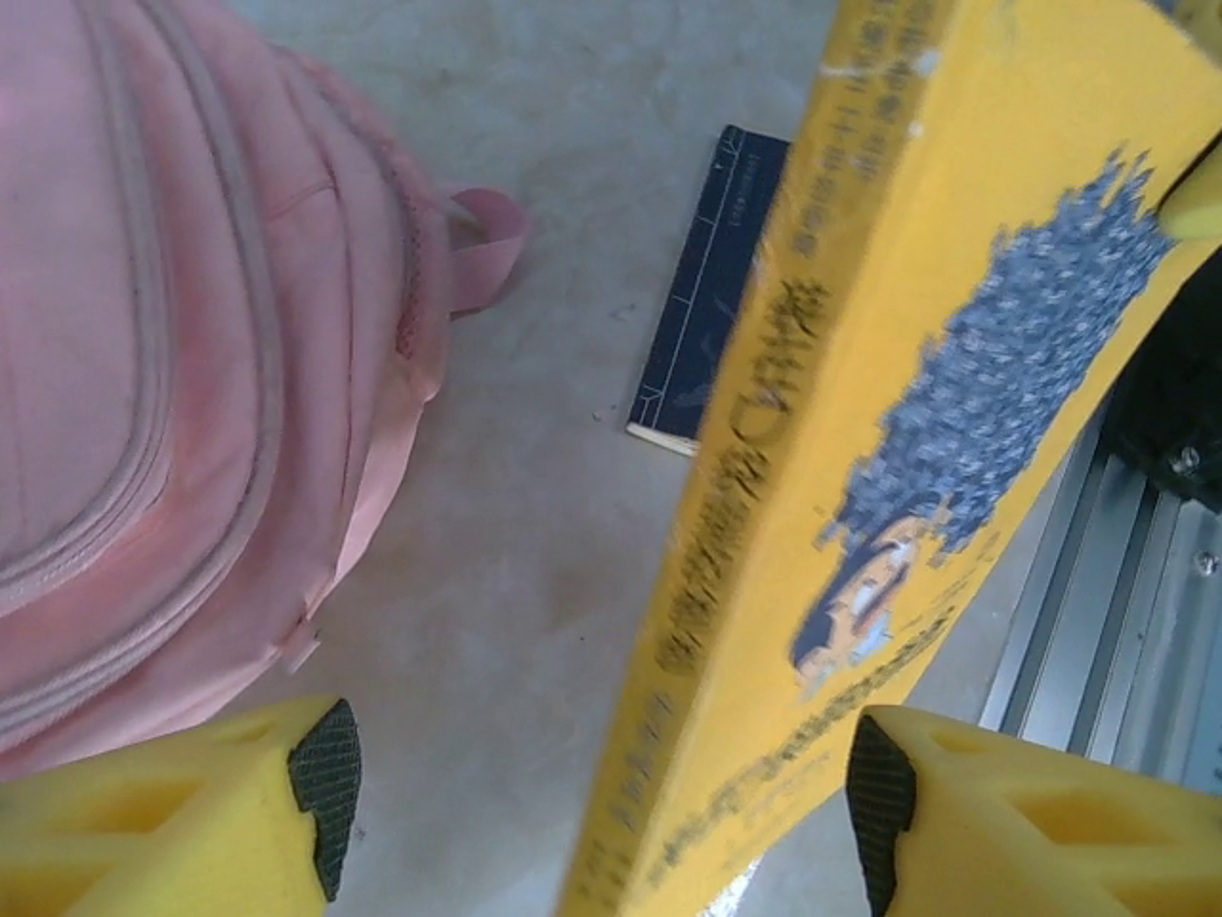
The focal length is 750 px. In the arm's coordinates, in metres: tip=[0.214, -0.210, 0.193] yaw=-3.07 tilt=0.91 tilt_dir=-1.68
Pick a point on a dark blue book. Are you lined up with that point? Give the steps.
Dark blue book: at (749, 161)
Where the gripper would land if lowered straight down: (483, 786)
Gap right in the picture ≈ 0.110 m
Gap up in the picture ≈ 0.291 m
Picture right, in the arm's axes = (cos(yaw), sin(yaw)) = (cos(-3.07), sin(-3.07)) = (-0.997, -0.072)
Picture up, in the arm's axes = (-sin(yaw), cos(yaw)) = (0.072, -0.997)
Move = gap right × picture right + gap up × picture up = 0.110 × (-0.997, -0.072) + 0.291 × (0.072, -0.997) = (-0.089, -0.298) m
New position = tip + move = (0.214, -0.210) + (-0.089, -0.298) = (0.125, -0.508) m
Length of the move = √((-0.089)² + (-0.298)²) = 0.311 m
Lined up (within 0.02 m)? 0.311 ≥ 0.02, so no
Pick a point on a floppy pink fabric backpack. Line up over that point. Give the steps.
Floppy pink fabric backpack: at (235, 281)
Where the gripper would land if lowered straight down: (483, 786)
Gap right in the picture ≈ -0.088 m
Gap up in the picture ≈ 0.129 m
Picture right, in the arm's axes = (cos(yaw), sin(yaw)) = (cos(-3.07), sin(-3.07)) = (-0.997, -0.072)
Picture up, in the arm's axes = (-sin(yaw), cos(yaw)) = (0.072, -0.997)
Move = gap right × picture right + gap up × picture up = -0.088 × (-0.997, -0.072) + 0.129 × (0.072, -0.997) = (0.097, -0.122) m
New position = tip + move = (0.214, -0.210) + (0.097, -0.122) = (0.311, -0.332) m
Length of the move = √(0.097² + (-0.122)²) = 0.156 m
Lined up to begin with (within 0.02 m)? 0.156 ≥ 0.02, so no
